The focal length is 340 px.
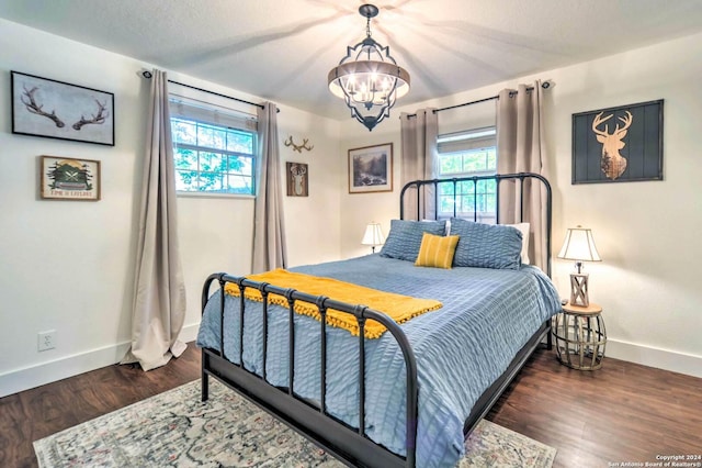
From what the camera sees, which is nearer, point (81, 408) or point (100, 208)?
point (81, 408)

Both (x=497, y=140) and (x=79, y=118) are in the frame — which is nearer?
(x=79, y=118)

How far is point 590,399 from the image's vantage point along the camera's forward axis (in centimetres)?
211

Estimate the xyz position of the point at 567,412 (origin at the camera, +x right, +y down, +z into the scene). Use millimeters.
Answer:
(1243, 1022, 1970)

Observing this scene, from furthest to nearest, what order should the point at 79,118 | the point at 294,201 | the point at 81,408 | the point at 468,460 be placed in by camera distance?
the point at 294,201 → the point at 79,118 → the point at 81,408 → the point at 468,460

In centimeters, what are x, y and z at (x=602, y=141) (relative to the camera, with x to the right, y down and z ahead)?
(200, -74, 273)

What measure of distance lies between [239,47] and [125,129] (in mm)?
1107

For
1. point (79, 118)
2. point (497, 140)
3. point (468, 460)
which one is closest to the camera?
point (468, 460)

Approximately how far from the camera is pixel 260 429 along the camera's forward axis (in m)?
1.84

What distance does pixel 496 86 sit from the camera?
325 cm

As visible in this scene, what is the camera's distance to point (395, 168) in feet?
13.0

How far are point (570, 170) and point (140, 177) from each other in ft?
11.7

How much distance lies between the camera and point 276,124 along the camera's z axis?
3.67 metres

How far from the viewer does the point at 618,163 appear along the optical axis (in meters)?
2.67

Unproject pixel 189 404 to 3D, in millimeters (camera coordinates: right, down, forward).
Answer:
(-976, 1028, 2070)

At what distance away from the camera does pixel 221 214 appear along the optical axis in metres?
3.32

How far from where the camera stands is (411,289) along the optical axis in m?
1.97

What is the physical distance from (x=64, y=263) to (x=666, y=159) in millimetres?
4390

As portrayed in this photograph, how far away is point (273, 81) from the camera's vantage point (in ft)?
10.4

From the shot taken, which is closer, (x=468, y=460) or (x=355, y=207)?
(x=468, y=460)

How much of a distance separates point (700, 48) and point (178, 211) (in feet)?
13.6

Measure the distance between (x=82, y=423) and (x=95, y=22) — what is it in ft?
7.93

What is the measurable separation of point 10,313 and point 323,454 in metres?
2.24
